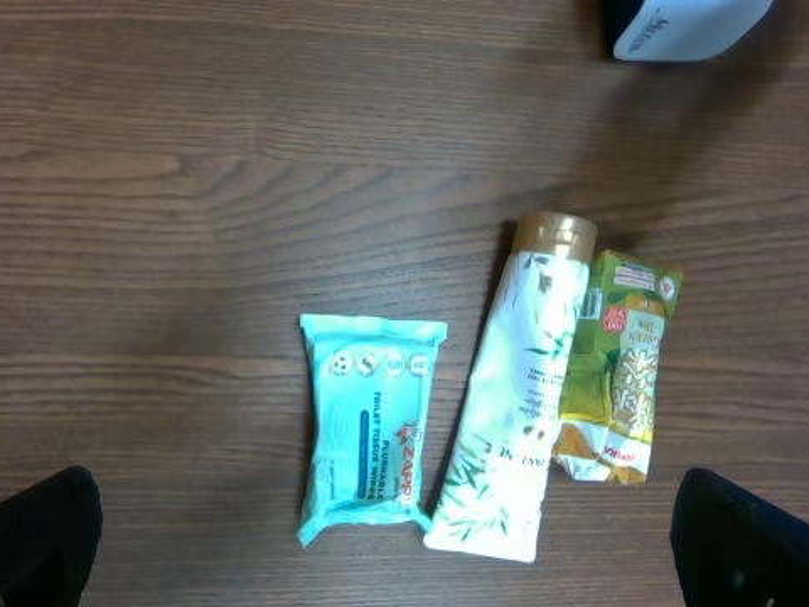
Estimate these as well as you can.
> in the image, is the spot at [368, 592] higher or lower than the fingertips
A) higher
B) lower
B)
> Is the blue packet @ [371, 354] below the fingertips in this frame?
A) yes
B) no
B)
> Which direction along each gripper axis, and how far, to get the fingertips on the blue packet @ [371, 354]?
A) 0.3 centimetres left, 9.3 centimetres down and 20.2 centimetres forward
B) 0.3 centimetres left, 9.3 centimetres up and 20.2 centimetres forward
A)
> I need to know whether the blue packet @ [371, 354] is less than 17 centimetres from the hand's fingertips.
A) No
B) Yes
A)
